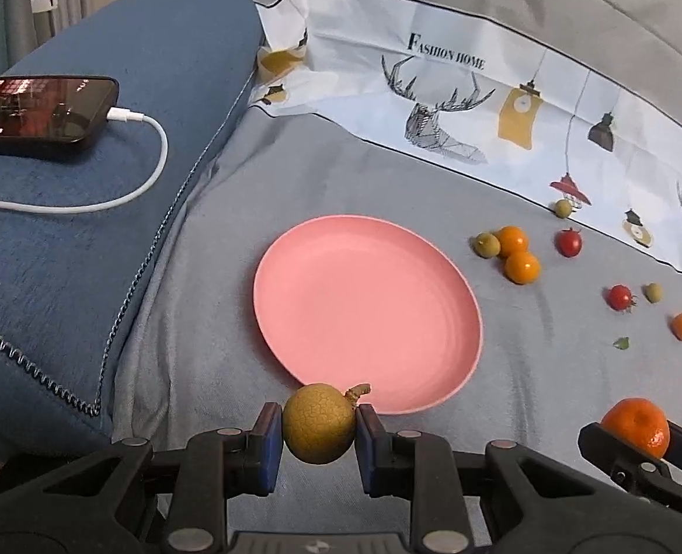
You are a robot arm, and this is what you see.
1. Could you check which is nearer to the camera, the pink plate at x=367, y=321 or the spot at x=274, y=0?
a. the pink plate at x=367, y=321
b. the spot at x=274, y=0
a
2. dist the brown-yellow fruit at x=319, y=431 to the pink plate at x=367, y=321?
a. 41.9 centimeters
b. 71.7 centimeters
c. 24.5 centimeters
c
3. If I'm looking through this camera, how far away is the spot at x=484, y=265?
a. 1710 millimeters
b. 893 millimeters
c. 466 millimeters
c
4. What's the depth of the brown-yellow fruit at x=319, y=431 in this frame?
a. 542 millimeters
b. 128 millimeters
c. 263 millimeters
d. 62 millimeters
b
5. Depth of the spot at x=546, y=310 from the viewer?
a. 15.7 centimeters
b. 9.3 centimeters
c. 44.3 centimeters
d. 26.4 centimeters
c
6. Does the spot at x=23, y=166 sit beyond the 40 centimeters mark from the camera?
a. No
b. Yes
a
